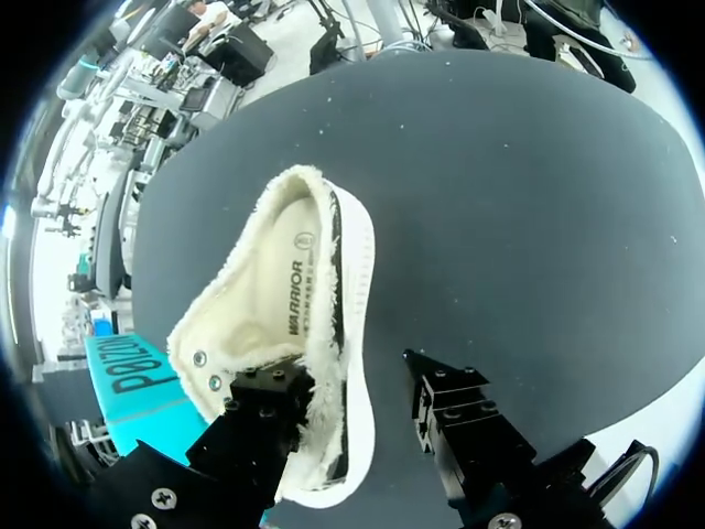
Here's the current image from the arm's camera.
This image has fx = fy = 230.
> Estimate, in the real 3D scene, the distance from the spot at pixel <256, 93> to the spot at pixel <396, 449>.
206.4 cm
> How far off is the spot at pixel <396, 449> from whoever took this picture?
14.5 cm
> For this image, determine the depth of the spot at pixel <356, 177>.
16.9 cm
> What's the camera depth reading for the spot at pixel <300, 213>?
13.9 cm
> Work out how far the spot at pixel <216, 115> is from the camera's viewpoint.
119.2 cm
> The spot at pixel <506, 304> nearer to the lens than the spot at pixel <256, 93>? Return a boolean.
True
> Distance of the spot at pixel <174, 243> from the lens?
26.5 cm
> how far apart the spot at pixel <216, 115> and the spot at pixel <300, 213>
183.7 cm
